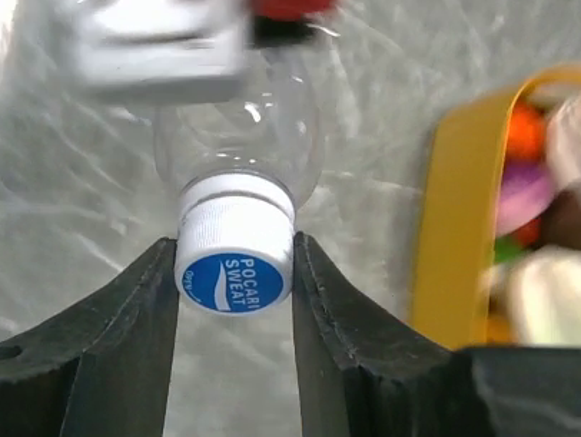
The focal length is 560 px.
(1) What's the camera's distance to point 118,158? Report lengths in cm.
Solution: 43.0
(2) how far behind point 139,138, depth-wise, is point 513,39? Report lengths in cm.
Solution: 9.5
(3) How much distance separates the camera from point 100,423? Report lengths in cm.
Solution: 7.7
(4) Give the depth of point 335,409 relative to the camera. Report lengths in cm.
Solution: 6.6
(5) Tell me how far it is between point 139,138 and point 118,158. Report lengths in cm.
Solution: 2.3
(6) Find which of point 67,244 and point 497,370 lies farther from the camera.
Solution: point 67,244
